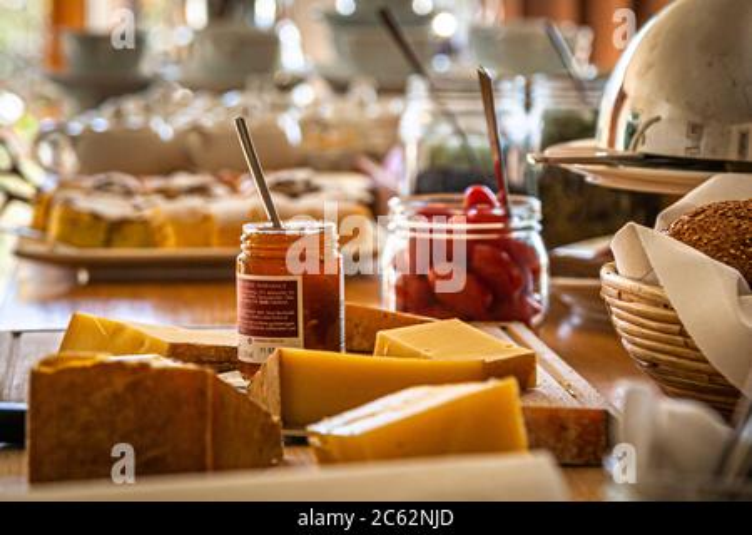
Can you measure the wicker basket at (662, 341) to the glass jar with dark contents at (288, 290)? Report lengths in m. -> 0.22 meters
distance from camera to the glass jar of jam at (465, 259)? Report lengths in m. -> 1.61 meters
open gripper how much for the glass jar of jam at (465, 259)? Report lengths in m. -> 0.11 meters
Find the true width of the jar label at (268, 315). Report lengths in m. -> 0.05 meters
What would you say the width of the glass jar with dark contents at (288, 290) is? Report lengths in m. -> 0.06 meters
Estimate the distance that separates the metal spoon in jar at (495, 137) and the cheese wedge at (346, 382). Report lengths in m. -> 0.33 meters
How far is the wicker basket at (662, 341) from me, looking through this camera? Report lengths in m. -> 1.35 meters
